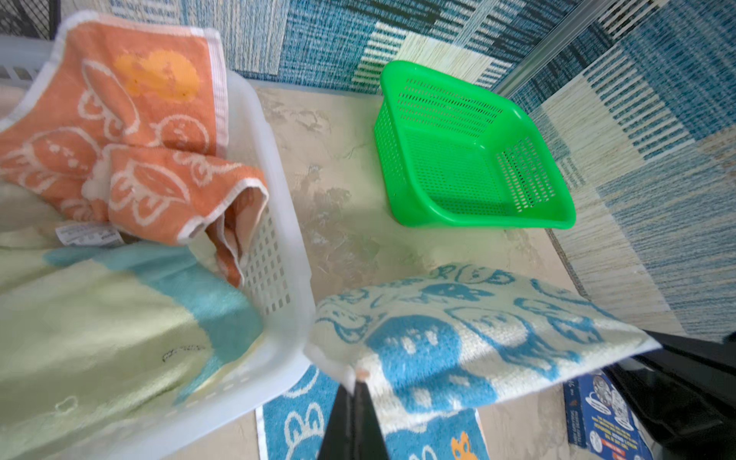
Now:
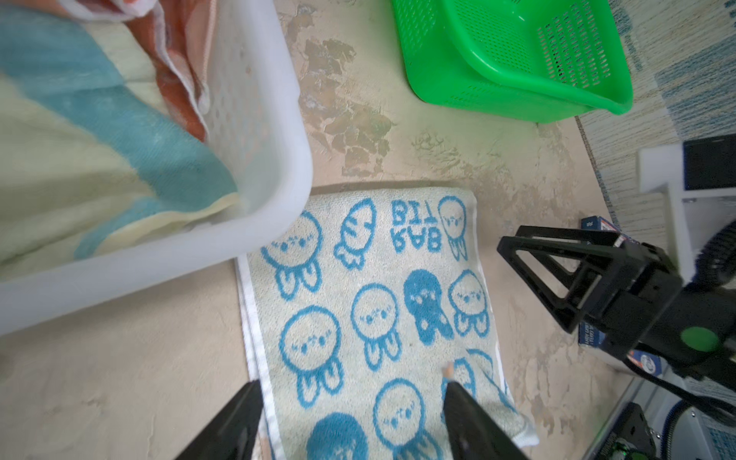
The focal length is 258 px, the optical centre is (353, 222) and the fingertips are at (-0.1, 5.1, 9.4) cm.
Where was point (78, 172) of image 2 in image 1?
[164, 329]
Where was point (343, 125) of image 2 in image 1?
[342, 253]
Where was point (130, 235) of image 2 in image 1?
[206, 386]
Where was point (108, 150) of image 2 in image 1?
[182, 308]
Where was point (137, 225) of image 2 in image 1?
[209, 380]
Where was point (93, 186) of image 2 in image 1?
[172, 338]
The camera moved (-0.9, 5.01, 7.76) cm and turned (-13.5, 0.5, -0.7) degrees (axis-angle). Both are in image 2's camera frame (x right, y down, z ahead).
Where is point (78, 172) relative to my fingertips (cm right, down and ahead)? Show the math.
Match in image 1: (164, 329)
Lens distortion: small
With the camera's turn undone = (164, 329) rotated by (13.5, -0.5, 0.7) degrees = (172, 261)
Shift in x = 172 - 78 = 94 px
Pixels from centre = 172 - 353 = -181 px
Depth = (focal length · move right - pixels from centre · move ahead) / shift = (258 · (-0.9) - (-181) · 7.76) / 94 = (-232.2 - (-1404.56)) / 94 = 1172.36 / 94 = 12.5 cm
Right of the camera ≈ -13.3 cm
Down from the camera ≈ -2.2 cm
From the fingertips = (right, down, depth) - fingertips = (-13.3, -2.2, 12.5) - (-0.1, 5.1, 9.4) = (-13.2, -7.3, 3.1) cm
Would closing now pinch that exact spot? no
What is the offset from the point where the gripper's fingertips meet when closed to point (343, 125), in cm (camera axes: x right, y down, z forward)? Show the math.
Match in image 1: (342, 253)
Lens distortion: small, but non-square pixels can throw off triangulation
Depth by eye ≈ 26.5 cm
Right of the camera ≈ -1.1 cm
Down from the camera ≈ -9.3 cm
From the fingertips = (right, down, depth) - fingertips = (-1.1, -9.3, 26.5) - (-0.1, 5.1, 9.4) = (-1.0, -14.4, 17.1) cm
Would closing now pinch that exact spot? no
